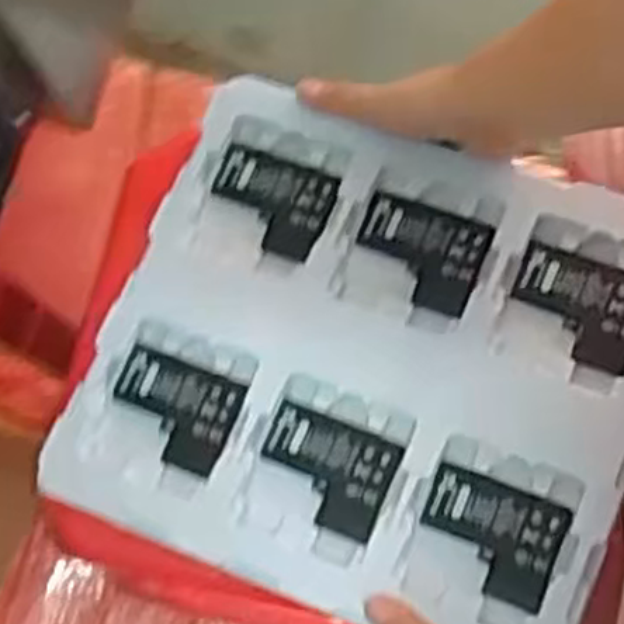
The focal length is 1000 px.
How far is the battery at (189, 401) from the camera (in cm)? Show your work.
Endpoints: (114, 383), (232, 430)
True size ≈ 7.5 cm
Size in pixels = sqrt((232 - 114)^2 + (430 - 383)^2) = 127 px
Distance from the camera = focal length * true size / size in pixels = 1000 * 7.5 / 127 = 59.1 cm
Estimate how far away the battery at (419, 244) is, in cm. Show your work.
Endpoints: (357, 232), (478, 276)
True size ≈ 7.7 cm
Size in pixels = sqrt((478 - 357)^2 + (276 - 232)^2) = 129 px
Distance from the camera = focal length * true size / size in pixels = 1000 * 7.7 / 129 = 59.7 cm
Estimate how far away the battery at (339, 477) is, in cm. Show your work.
Endpoints: (262, 444), (386, 496)
True size ≈ 7.6 cm
Size in pixels = sqrt((386 - 262)^2 + (496 - 444)^2) = 134 px
Distance from the camera = focal length * true size / size in pixels = 1000 * 7.6 / 134 = 56.7 cm
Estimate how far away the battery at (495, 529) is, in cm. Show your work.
Endpoints: (422, 511), (555, 563)
True size ≈ 7.8 cm
Size in pixels = sqrt((555 - 422)^2 + (563 - 511)^2) = 143 px
Distance from the camera = focal length * true size / size in pixels = 1000 * 7.8 / 143 = 54.5 cm
